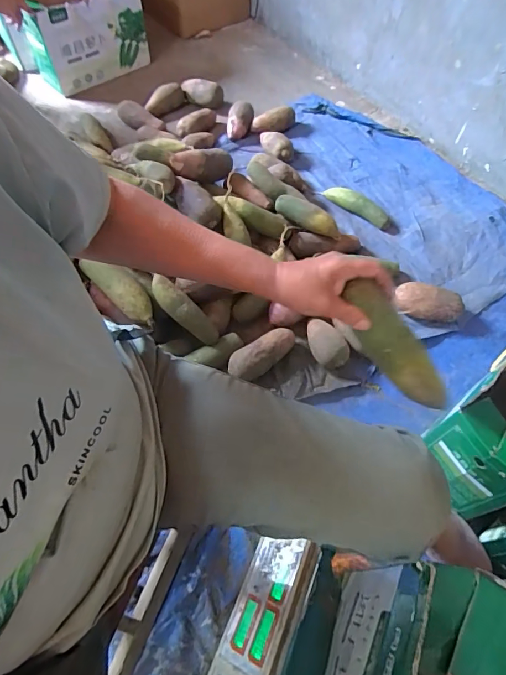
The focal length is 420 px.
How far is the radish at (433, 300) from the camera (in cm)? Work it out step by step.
Endpoints: (394, 295), (464, 310)
Physical size ≈ 16.6 cm
Size in the image = √((464 - 394)² + (310 - 295)²) = 72 px
Distance = focal length · physical size / size in the image = 420 · 16.6 / 72 = 96.8 cm
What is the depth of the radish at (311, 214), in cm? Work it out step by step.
Endpoints: (275, 200), (339, 232)
Physical size ≈ 17.3 cm
Size in the image = √((339 - 275)² + (232 - 200)²) = 72 px
Distance = focal length · physical size / size in the image = 420 · 17.3 / 72 = 100.9 cm
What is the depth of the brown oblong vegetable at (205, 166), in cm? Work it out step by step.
Endpoints: (170, 166), (232, 163)
Physical size ≈ 15.1 cm
Size in the image = √((232 - 170)² + (166 - 163)²) = 62 px
Distance = focal length · physical size / size in the image = 420 · 15.1 / 62 = 102.3 cm
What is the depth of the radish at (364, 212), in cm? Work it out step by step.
Endpoints: (323, 191), (396, 230)
Physical size ≈ 22.9 cm
Size in the image = √((396 - 323)² + (230 - 191)²) = 83 px
Distance = focal length · physical size / size in the image = 420 · 22.9 / 83 = 115.9 cm
